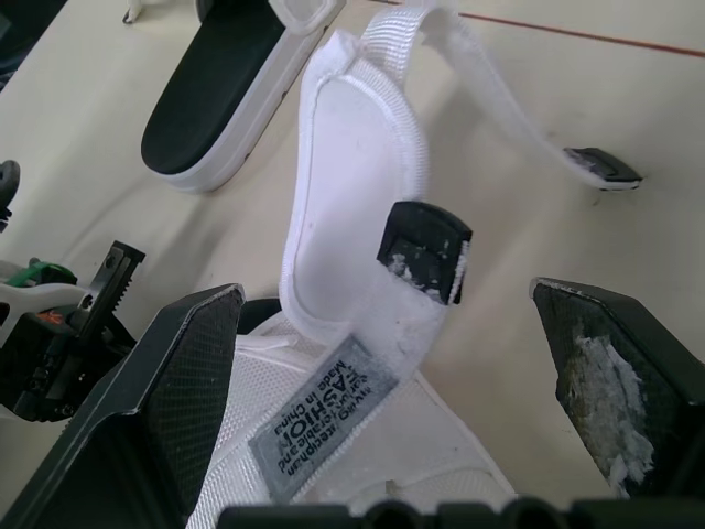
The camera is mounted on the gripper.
Operator: From the camera, how far is the spot at (458, 477)? A rough figure will do.
Robot: I'd estimate 133 mm.
Operator: Is the spot at (606, 190) nearer the camera than the spot at (220, 68) is? Write 1 for yes and 0 for no.
Robot: 1
Operator: distance from camera to the spot at (236, 313)? A rough figure will do.
Robot: Roughly 98 mm from the viewpoint.
